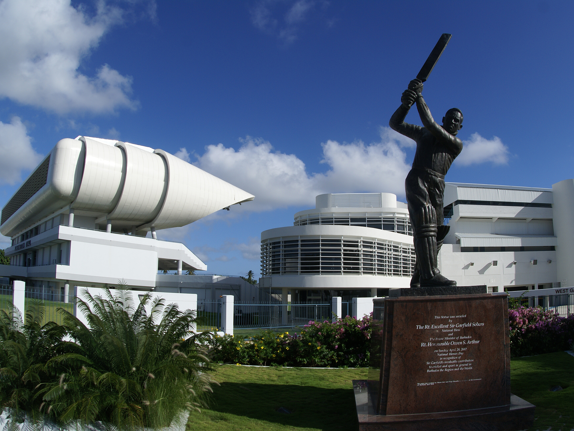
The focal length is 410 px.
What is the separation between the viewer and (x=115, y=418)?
5.45m

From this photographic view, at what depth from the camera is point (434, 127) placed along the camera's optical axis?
19.3 feet

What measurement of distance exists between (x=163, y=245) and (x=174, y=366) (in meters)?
30.9

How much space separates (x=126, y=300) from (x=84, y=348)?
1.42 metres

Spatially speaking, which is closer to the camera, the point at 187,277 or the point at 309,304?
the point at 309,304

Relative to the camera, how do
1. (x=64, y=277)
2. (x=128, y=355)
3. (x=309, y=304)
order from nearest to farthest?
(x=128, y=355) < (x=309, y=304) < (x=64, y=277)

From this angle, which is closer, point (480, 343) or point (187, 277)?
point (480, 343)

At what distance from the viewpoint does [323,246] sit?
99.5ft

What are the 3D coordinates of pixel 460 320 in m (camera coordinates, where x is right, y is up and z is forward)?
(2.23, -1.35, 5.26)

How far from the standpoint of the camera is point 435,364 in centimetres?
519

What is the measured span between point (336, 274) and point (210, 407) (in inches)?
945

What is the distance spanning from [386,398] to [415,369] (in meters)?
0.51

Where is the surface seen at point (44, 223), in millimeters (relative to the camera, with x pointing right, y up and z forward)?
(-21985, -729, 38245)

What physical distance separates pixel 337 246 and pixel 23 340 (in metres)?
25.1

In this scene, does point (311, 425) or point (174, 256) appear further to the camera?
point (174, 256)

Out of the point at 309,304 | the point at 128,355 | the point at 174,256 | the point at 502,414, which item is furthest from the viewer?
the point at 174,256

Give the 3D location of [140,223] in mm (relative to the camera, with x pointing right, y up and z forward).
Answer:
(-13364, -705, 38320)

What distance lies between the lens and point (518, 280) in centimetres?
4131

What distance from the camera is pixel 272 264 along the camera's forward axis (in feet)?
106

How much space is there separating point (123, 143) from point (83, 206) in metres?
5.94

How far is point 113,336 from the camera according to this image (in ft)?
19.3

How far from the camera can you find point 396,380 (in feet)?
16.9

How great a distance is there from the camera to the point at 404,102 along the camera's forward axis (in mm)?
6080
